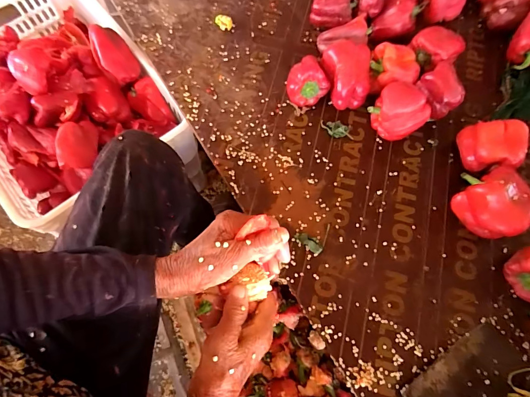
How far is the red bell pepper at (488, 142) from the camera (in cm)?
48.4
